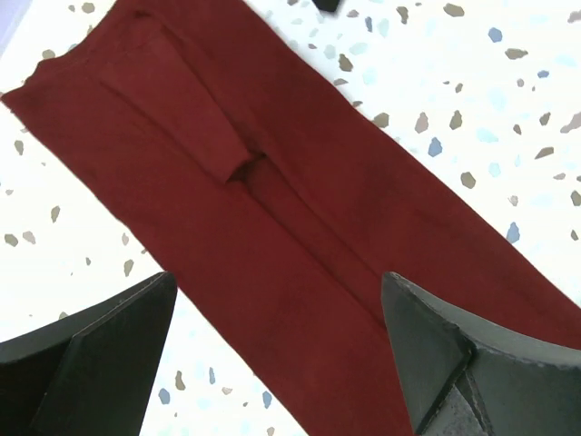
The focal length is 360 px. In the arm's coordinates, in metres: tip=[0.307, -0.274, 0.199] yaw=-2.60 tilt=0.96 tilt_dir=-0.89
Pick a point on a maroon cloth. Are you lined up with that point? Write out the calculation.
Maroon cloth: pixel (255, 183)
Where the gripper would land, going straight down: (324, 267)
Gap right in the image: about -0.066 m
Gap up in the image: about 0.082 m
Image right, in the arm's axes = (cos(yaw), sin(yaw)) = (cos(-2.60), sin(-2.60)) = (-0.857, -0.516)
Image up, in the arm's axes = (-sin(yaw), cos(yaw)) = (0.516, -0.857)
Move = gap right * image right + gap up * image up = -0.066 * (-0.857, -0.516) + 0.082 * (0.516, -0.857) = (0.099, -0.036) m
New position = tip + move = (0.307, -0.274) + (0.099, -0.036) = (0.406, -0.310) m
Length of the move = sqrt(0.099^2 + (-0.036)^2) = 0.105 m
Lined up (within 0.02 m)? 0.105 >= 0.02, so no
